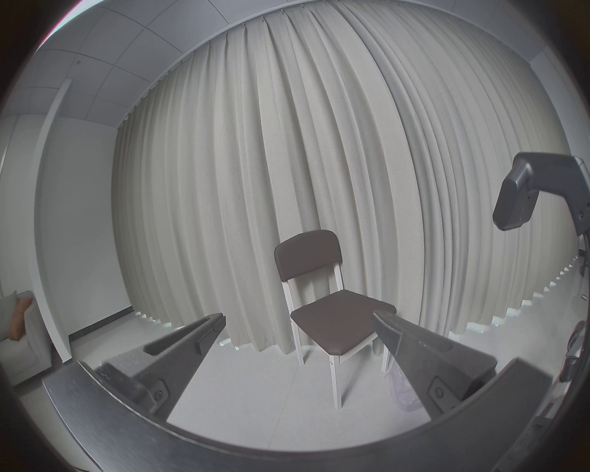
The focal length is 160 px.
Question: Camera distance of the spot at x=399, y=166?
Answer: 65.1 centimeters

Question: Compute the norm of the vector from the spot at x=230, y=104 to the spot at x=254, y=326.
Answer: 151.1 centimeters

Question: Between the spot at x=400, y=146 and the spot at x=297, y=159, what's the distance?
Answer: 53.9 centimeters

Question: what depth is the spot at x=297, y=159 at
Answer: 83.4 centimeters

Question: Which is closer to where the photo was taken from, the spot at x=182, y=320 or the spot at x=267, y=150?
Answer: The spot at x=267, y=150

Question: Give me the range from the camera to the spot at x=400, y=146.
Answer: 61.7 centimeters

Question: Distance, the spot at x=399, y=166 to the spot at x=267, y=150?
Answer: 71.6 centimeters

